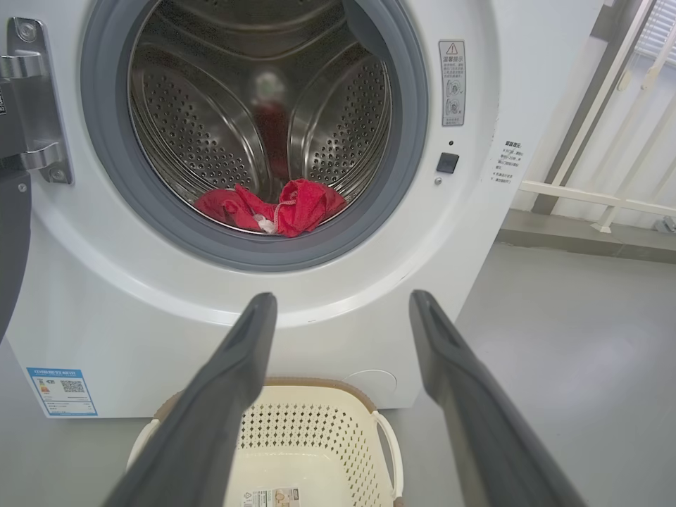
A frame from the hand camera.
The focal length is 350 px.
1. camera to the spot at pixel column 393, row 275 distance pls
18.0 in
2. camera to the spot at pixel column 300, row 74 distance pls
23.4 in
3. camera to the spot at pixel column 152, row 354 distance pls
18.1 in
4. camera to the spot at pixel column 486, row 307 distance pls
38.4 in
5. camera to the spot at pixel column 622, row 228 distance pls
59.8 in
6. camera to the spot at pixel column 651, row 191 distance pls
58.1 in
